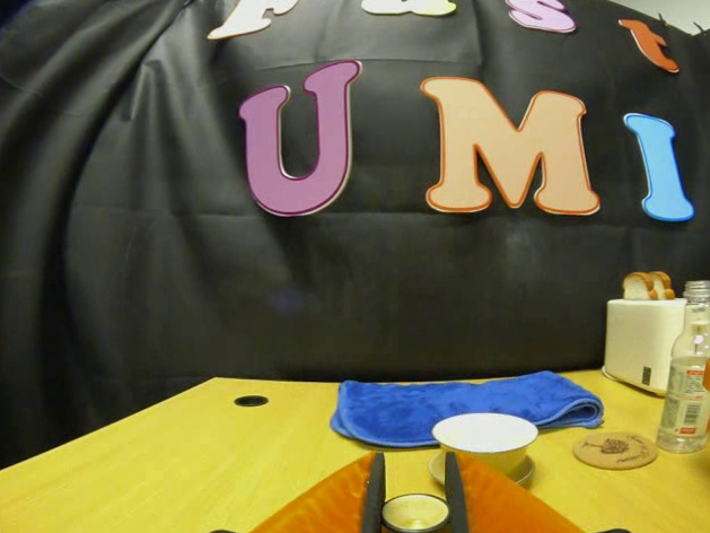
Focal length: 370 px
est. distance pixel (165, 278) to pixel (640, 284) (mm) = 854
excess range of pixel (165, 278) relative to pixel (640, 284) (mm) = 195
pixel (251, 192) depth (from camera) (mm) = 647
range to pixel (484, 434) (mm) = 249
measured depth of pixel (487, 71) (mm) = 611
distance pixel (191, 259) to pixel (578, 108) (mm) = 847
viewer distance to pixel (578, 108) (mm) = 581
